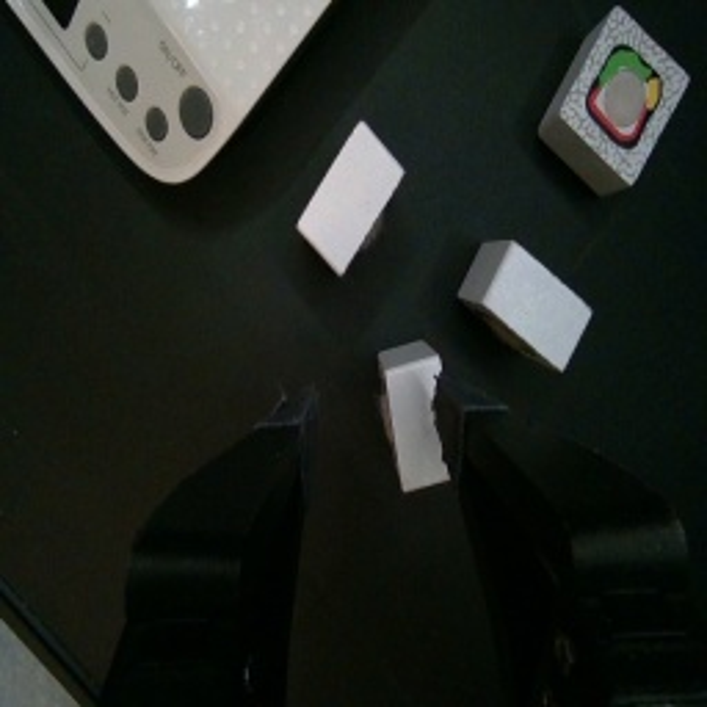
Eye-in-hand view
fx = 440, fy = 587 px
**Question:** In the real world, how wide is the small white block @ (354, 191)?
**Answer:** 2.4 centimeters

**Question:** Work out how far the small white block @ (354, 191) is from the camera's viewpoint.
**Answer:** About 17.1 centimeters.

